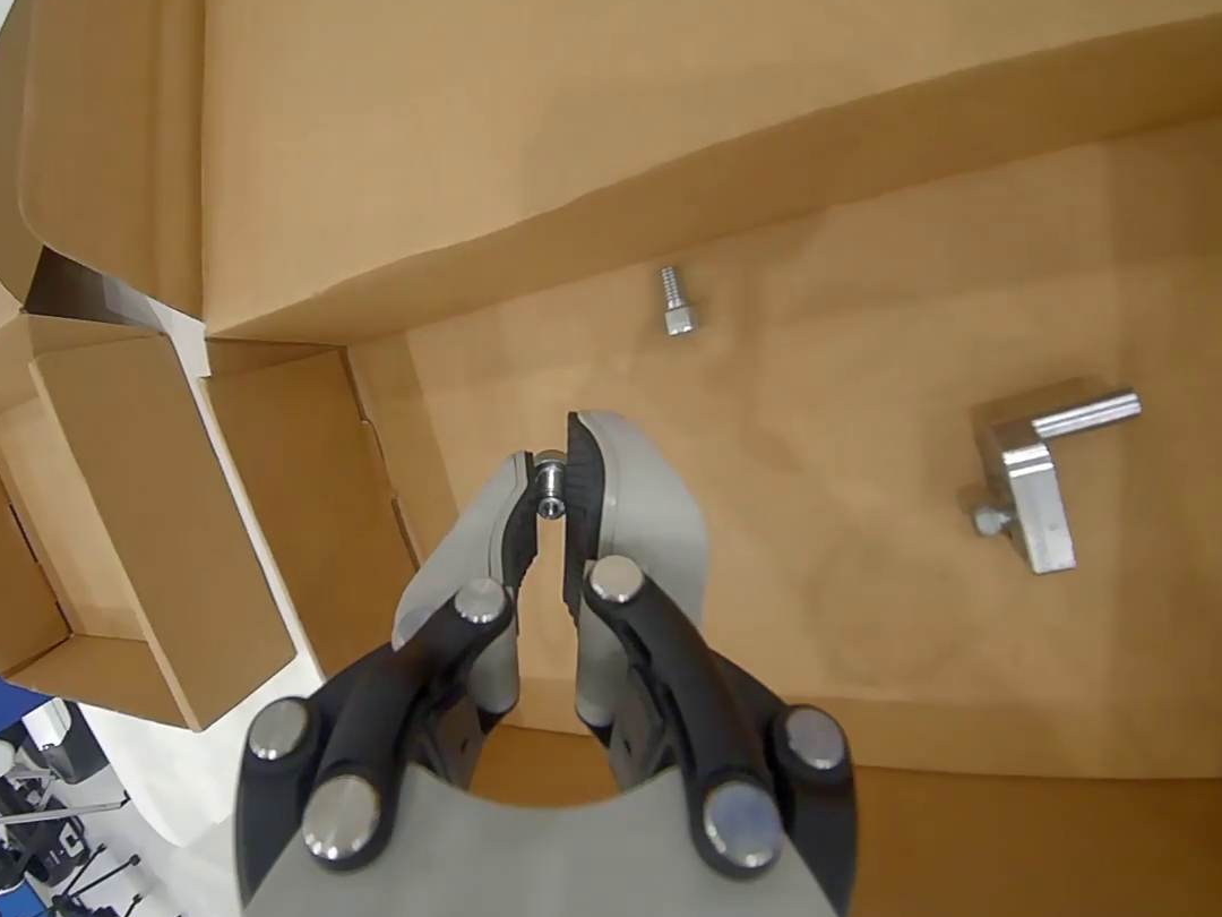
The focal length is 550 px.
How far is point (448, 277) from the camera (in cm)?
16.0
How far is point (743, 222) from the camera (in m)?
0.15
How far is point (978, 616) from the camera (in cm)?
17.0
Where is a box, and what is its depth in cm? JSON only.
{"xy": [62, 615], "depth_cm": 46.2}
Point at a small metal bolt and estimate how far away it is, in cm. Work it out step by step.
Position in the image: (677, 308)
Opposite edges: (674, 266), (682, 334)
Size in the image = sqrt((682 - 674)^2 + (334 - 266)^2) = 68 px
True size ≈ 2.1 cm
Distance from the camera = focal length * true size / size in the image = 550 * 2.1 / 68 = 17.0 cm
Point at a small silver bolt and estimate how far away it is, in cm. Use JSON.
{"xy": [994, 520], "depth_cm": 14.9}
